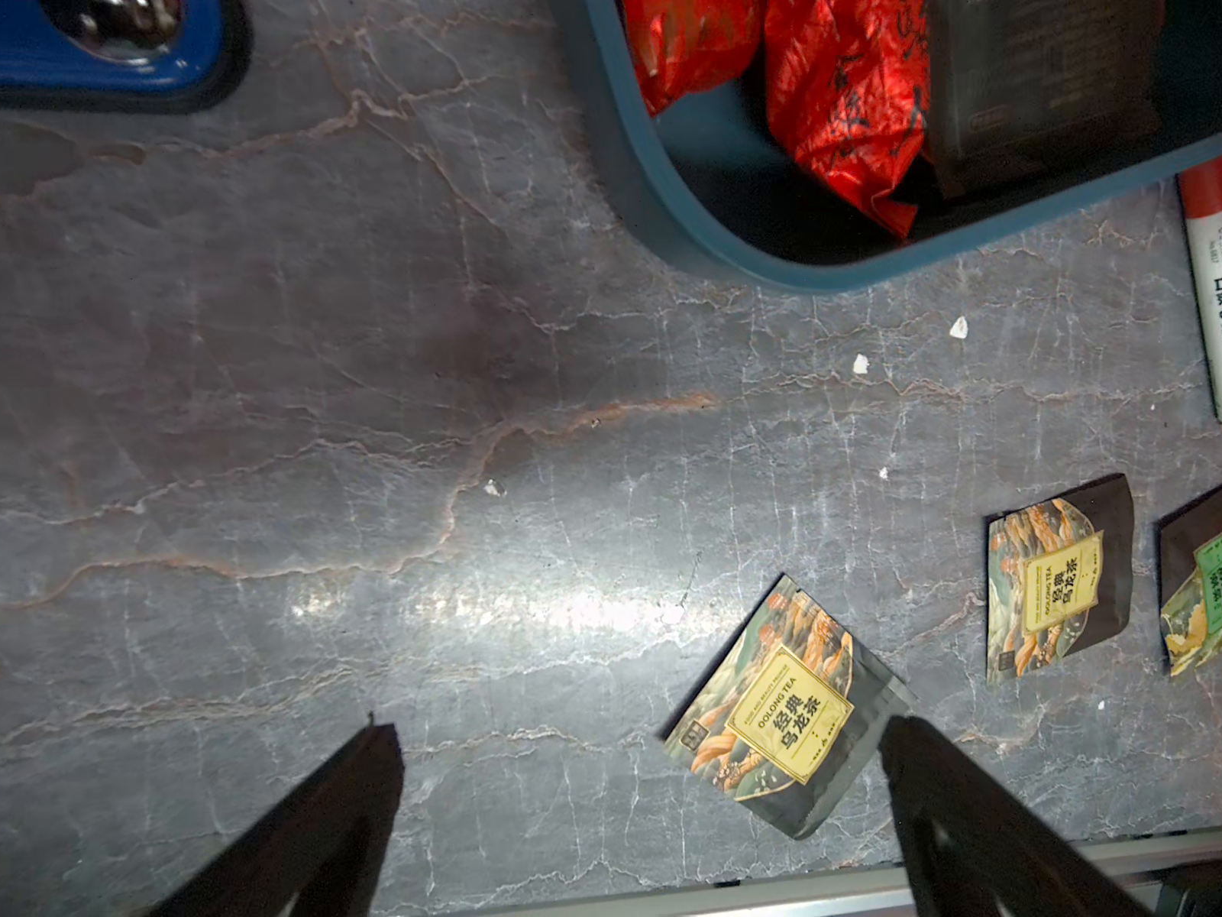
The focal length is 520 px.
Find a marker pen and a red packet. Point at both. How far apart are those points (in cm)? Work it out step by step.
Marker pen: pixel (1207, 183), depth ≈ 22.0 cm
Red packet: pixel (845, 49), depth ≈ 13.1 cm
Difference in the image plane ≈ 19.1 cm
Depth difference = 22.0 - 13.1 = 8.9 cm
Straight-line distance = sqrt(difference in the image plane^2 + depth difference^2) = sqrt(19.1^2 + 8.9^2) = 21.1 cm
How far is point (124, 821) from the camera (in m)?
0.154
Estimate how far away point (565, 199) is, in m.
0.162
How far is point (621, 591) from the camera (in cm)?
18.7
